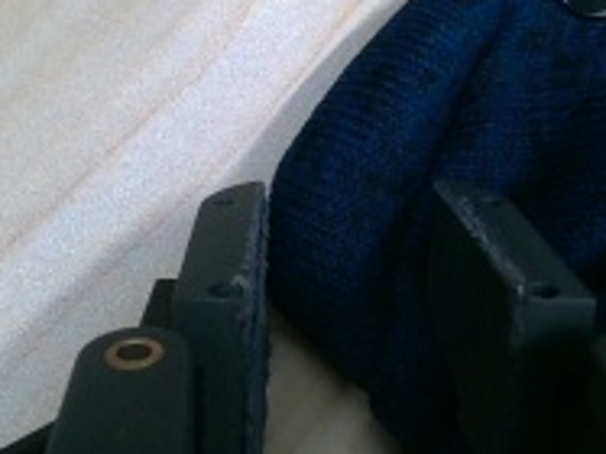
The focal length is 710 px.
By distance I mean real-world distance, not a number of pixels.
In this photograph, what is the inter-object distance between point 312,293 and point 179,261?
0.03 m

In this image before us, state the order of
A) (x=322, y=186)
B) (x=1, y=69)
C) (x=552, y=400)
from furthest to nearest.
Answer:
(x=1, y=69)
(x=322, y=186)
(x=552, y=400)

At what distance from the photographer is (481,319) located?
0.08 meters

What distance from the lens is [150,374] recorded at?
6.6 cm

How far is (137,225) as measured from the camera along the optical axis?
0.376 feet

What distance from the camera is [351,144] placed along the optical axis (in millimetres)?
97

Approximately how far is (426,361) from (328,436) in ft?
0.08

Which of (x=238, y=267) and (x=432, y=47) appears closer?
(x=238, y=267)

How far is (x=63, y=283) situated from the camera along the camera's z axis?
11.1cm

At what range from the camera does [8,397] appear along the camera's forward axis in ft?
0.34

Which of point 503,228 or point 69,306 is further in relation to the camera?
point 69,306

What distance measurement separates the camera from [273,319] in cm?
11.3

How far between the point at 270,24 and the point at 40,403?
0.07m

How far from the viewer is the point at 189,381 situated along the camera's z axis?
2.59 inches

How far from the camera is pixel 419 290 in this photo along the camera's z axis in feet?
0.31

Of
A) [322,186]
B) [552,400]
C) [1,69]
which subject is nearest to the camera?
[552,400]

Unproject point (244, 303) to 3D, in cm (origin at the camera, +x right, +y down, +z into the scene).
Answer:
(-0.6, 0.8, 7.3)

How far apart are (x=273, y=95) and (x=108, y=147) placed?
0.098 feet

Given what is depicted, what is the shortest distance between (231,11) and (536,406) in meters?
0.09

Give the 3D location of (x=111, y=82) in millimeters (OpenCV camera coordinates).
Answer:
(-33, -25, 120)

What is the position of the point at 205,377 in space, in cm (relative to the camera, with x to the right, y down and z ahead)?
(-1.0, 1.5, 7.3)

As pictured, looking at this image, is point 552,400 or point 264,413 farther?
point 264,413
